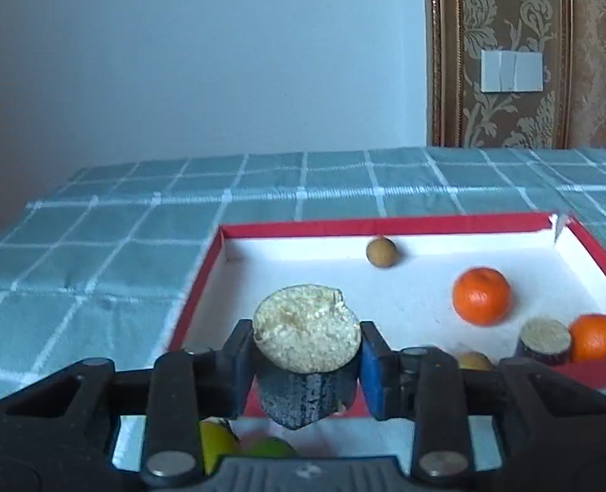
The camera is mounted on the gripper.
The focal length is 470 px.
Find the depth of point (543,304).
A. 19.1 cm B. 32.3 cm C. 54.4 cm D. 11.4 cm
-> B
Tell me how far into the scene point (546,76) sits, measured from the camera.
A. 245.2 cm B. 148.1 cm C. 89.4 cm
-> C
What distance separates point (32,230) from the camera?
A. 49.7 cm B. 233.0 cm C. 107.7 cm
-> A
Point (471,9) is how far from the camera?
A. 79.2 cm B. 170.4 cm
-> A
Can you see whether point (305,414) or point (429,126) is farther from the camera?
A. point (305,414) B. point (429,126)
-> B
I'm wondering how far point (305,414) is from point (429,126).
A. 83.4 cm B. 167.5 cm
-> A
How far back from the lens is point (423,32)?
A. 358.7 cm B. 80.3 cm C. 132.3 cm D. 217.8 cm
-> B
